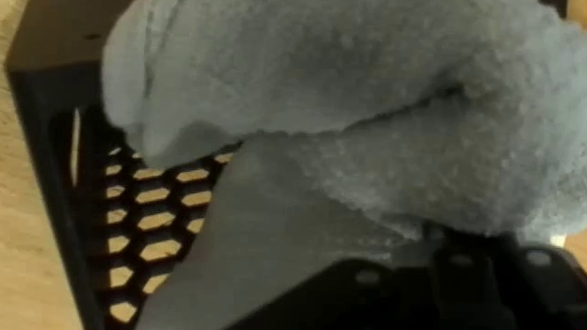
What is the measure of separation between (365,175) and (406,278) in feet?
0.08

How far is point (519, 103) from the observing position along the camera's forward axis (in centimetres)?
12.6

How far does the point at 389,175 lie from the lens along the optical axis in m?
0.14

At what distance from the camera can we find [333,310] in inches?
4.34

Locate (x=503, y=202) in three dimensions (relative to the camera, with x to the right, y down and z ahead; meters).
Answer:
(0.041, 0.007, 0.131)

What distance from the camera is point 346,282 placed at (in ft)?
0.38

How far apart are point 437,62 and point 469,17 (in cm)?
1.1

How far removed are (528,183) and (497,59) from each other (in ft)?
0.08

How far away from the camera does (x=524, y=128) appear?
0.13 m

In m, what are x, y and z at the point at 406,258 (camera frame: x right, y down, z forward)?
(0.024, 0.020, 0.143)

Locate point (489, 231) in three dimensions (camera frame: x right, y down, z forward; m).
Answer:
(0.040, 0.014, 0.136)

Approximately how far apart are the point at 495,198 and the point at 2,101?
8.55 inches

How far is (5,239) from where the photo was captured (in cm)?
30.2

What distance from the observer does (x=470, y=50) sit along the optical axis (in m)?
0.13

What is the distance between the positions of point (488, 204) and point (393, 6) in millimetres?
43

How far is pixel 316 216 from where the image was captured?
5.95 inches

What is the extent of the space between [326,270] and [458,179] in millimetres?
33

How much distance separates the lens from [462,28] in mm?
125
